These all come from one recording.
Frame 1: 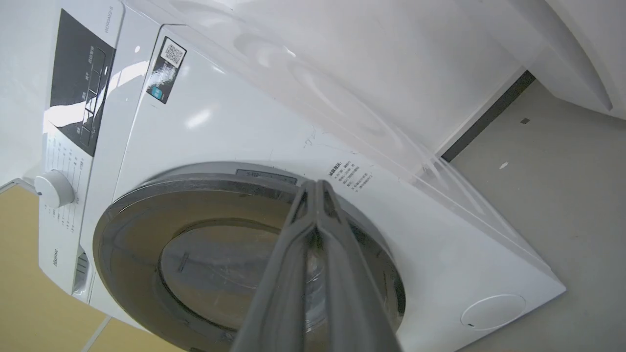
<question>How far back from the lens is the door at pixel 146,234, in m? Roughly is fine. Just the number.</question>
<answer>0.34</answer>
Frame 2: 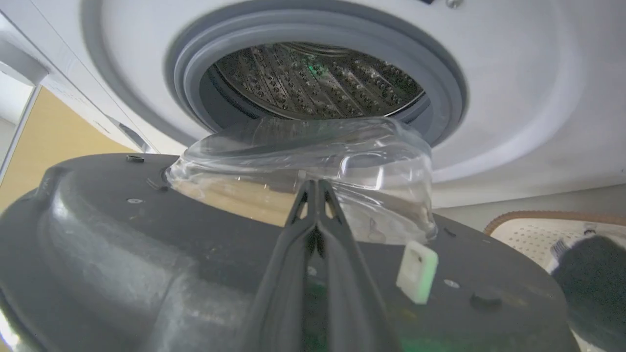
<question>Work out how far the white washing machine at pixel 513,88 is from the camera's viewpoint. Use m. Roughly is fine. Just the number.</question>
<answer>0.20</answer>
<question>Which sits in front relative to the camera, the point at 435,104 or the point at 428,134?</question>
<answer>point at 435,104</answer>
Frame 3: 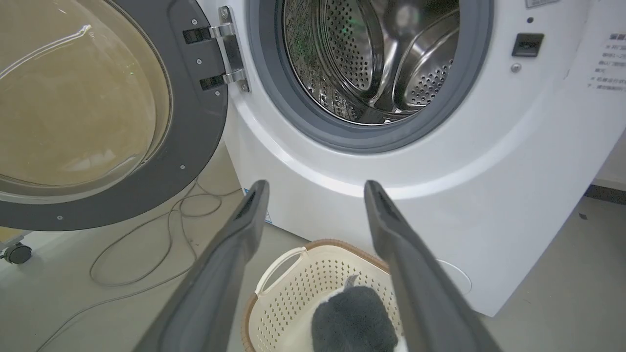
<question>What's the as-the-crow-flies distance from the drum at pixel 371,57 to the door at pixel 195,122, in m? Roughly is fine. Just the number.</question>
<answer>0.51</answer>
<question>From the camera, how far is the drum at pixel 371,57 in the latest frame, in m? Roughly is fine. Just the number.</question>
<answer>0.67</answer>
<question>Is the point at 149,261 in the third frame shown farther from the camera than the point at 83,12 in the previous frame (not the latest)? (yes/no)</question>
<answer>Yes.</answer>
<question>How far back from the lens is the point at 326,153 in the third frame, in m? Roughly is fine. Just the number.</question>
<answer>0.45</answer>
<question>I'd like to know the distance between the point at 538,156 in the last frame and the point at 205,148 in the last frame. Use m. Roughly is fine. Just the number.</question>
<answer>0.50</answer>
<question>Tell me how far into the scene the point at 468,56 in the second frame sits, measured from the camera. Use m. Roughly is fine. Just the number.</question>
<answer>0.17</answer>
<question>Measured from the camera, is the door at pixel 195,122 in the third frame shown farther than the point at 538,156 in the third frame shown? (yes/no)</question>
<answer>Yes.</answer>
